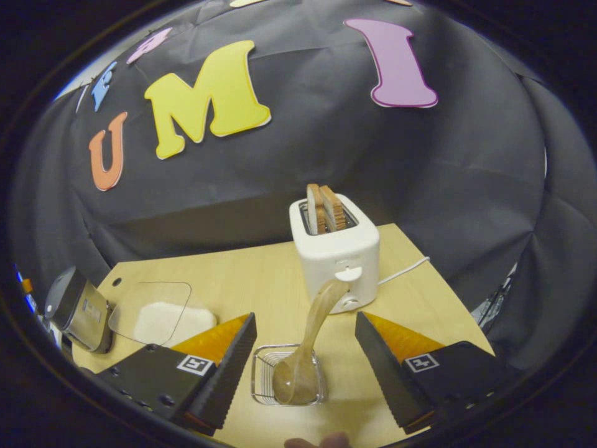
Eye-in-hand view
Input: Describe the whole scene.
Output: A fisheye view shows two gripper fingers with orange and black parts reaching over a light wooden table. On the table are a white toaster with bread in it, a small wire basket with a wooden utensil, a clear-looking container and a dark and metallic object at the left. Behind the table hangs black fabric decorated with large colorful letters.
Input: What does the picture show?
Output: A robot gripper is over a wooden table with a white toaster, a wire basket holding a wooden utensil, and colorful letters on a black backdrop.
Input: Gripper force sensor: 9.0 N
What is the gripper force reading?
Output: The gripper force reading is 9.0 N.
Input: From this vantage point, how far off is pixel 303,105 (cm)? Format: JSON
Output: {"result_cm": 35.0}
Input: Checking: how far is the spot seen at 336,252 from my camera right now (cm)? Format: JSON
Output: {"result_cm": 25.0}
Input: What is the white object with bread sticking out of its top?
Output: It is a toaster.
